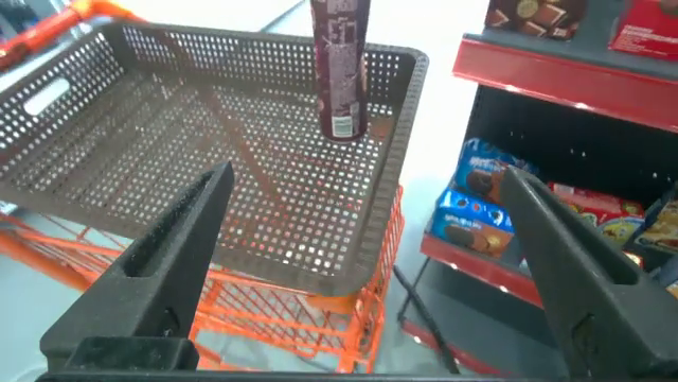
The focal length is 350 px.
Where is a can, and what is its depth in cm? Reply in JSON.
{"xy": [344, 97], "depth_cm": 39.3}
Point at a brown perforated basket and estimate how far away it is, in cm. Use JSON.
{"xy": [186, 99], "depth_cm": 53.7}
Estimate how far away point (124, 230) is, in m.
0.343
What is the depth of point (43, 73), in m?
0.482
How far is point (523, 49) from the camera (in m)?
0.349
